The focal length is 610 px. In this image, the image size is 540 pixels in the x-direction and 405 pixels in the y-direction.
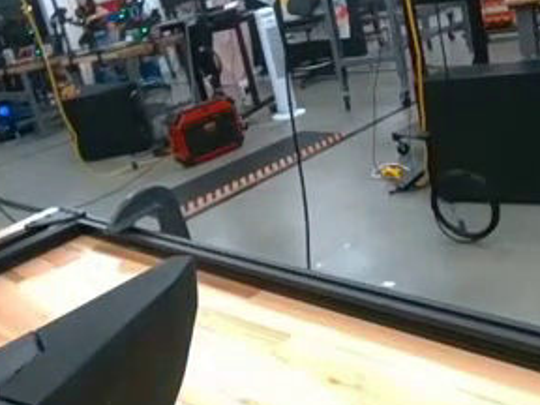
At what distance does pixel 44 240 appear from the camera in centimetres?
78.7

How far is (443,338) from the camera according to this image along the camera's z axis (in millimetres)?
409

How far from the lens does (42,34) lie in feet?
16.40

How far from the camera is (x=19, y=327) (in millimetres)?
600

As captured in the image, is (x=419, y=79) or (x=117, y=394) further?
(x=419, y=79)

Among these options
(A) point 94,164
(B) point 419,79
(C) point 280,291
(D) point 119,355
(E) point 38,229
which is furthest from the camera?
(A) point 94,164

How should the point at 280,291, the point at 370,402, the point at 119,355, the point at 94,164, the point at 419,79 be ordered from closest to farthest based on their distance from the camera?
1. the point at 119,355
2. the point at 370,402
3. the point at 280,291
4. the point at 419,79
5. the point at 94,164

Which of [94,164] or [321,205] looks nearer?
[321,205]

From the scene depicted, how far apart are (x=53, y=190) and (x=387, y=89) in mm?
2651

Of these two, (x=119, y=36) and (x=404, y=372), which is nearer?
(x=404, y=372)

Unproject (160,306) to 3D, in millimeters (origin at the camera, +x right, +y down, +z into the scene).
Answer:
(-15, 15, 90)

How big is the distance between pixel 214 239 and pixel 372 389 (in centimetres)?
264.7

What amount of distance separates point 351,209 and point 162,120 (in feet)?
7.96

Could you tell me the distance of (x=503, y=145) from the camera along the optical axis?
92.72 inches

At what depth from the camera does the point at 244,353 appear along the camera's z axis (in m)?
0.46

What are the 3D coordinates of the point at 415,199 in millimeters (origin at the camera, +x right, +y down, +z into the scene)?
(701, -14, 2858)

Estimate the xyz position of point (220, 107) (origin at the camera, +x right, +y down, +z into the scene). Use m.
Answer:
(-0.350, -0.694, 4.465)

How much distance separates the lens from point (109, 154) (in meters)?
4.89

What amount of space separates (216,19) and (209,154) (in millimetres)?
1151

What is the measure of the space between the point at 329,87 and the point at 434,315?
529.2 centimetres

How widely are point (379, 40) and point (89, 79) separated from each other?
2370 mm

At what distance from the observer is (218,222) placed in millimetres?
3229

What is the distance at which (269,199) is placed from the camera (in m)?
3.38
